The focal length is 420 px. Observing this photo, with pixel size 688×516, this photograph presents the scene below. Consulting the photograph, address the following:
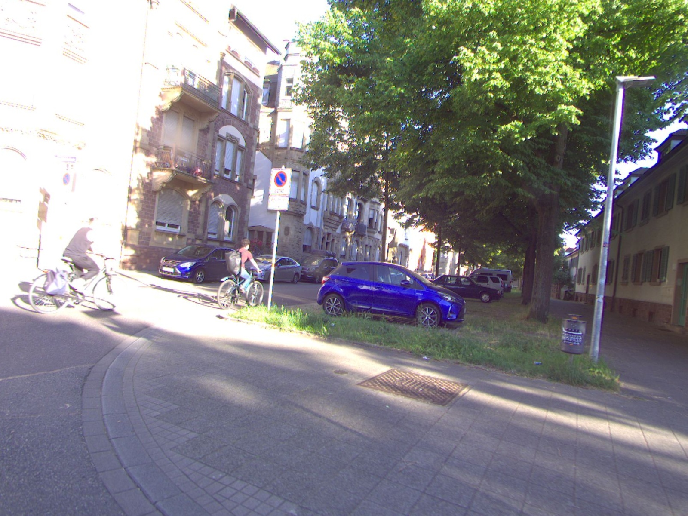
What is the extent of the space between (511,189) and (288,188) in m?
5.81

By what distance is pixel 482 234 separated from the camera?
32.0m

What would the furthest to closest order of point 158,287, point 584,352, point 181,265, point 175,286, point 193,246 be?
point 193,246, point 181,265, point 175,286, point 158,287, point 584,352

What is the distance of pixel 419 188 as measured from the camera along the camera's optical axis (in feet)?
42.8

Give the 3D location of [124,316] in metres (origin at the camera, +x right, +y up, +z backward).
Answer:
(-4.12, -1.07, -8.21)

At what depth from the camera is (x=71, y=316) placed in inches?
301

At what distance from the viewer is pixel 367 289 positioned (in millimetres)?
10753

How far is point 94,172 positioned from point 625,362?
18.9m

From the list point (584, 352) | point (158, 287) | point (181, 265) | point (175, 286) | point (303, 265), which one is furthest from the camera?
point (303, 265)

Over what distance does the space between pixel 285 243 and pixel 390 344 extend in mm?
24741

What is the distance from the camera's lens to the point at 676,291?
14.7 m

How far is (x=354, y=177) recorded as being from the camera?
1656 centimetres

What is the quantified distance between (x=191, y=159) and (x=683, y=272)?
67.9 ft

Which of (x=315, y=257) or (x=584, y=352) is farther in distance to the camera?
(x=315, y=257)

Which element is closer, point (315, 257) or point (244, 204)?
point (244, 204)

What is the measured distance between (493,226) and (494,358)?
75.2 ft

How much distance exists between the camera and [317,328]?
8276 millimetres

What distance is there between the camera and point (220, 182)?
79.4 feet

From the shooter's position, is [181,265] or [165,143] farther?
[165,143]

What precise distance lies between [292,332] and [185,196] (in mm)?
15714

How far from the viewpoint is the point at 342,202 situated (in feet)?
129

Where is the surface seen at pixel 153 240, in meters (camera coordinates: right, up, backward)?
(-8.72, 0.76, -20.01)

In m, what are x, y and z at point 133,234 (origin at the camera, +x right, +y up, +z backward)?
(-9.11, 0.97, -19.01)
